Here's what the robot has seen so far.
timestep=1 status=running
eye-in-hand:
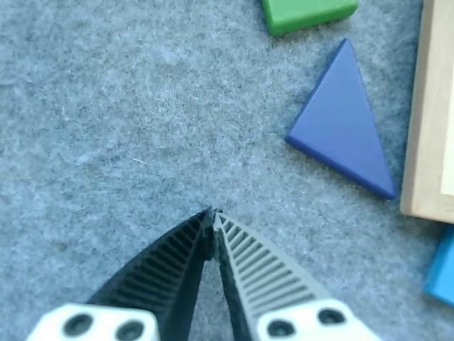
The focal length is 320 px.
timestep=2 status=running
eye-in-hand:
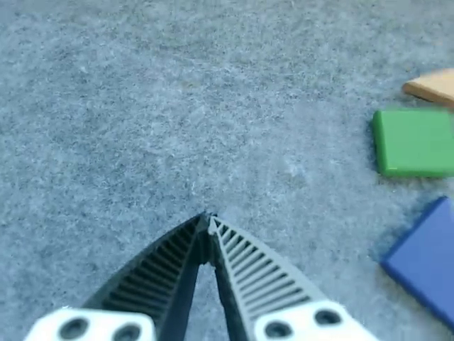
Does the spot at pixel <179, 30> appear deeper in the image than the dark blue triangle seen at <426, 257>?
yes

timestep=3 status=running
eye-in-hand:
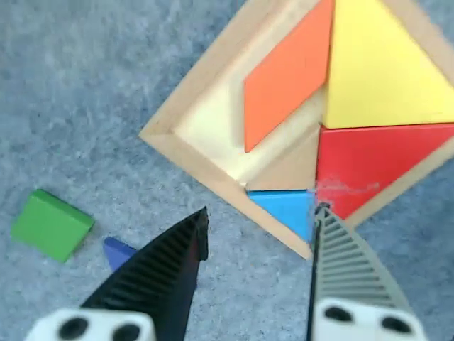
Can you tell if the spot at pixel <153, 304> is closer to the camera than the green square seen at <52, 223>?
yes

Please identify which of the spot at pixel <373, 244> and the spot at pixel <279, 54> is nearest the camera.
the spot at pixel <279, 54>

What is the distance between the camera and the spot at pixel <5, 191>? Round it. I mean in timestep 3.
about 18 centimeters

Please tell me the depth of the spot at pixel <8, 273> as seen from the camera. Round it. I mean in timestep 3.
about 21 centimeters

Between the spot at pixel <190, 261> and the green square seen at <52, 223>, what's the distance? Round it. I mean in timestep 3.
about 11 centimeters

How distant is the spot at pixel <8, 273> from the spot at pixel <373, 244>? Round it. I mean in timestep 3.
about 23 centimeters

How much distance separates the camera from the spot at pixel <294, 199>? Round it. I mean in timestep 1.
about 13 centimeters

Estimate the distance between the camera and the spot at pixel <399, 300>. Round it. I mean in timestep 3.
about 7 centimeters

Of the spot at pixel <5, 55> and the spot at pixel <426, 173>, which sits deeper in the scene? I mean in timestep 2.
the spot at pixel <5, 55>

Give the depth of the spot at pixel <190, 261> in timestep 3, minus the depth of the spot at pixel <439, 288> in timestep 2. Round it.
-3 centimeters

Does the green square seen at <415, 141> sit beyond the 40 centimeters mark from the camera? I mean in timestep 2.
no

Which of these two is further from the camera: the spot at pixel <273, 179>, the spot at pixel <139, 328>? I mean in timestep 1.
the spot at pixel <273, 179>

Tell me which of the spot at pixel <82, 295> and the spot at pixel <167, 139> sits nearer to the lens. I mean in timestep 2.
the spot at pixel <82, 295>

